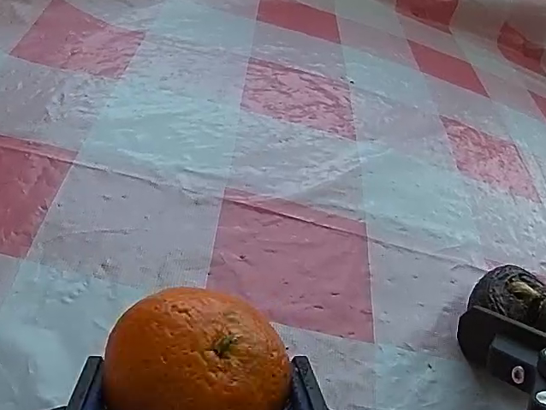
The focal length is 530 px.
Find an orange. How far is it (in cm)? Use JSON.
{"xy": [198, 390], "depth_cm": 9.7}
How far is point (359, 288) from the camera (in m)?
0.18
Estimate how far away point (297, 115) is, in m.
0.24
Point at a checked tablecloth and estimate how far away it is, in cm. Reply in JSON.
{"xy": [44, 120], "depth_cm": 20.5}
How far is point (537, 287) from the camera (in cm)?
15.9
